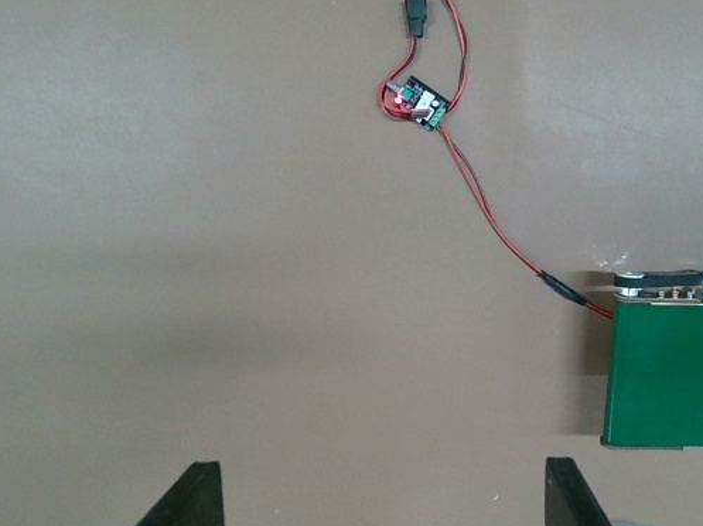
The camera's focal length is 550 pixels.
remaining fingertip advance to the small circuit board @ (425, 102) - 40 cm
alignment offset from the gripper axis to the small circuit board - right 1 cm; up 19 cm
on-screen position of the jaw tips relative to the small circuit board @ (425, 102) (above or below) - below
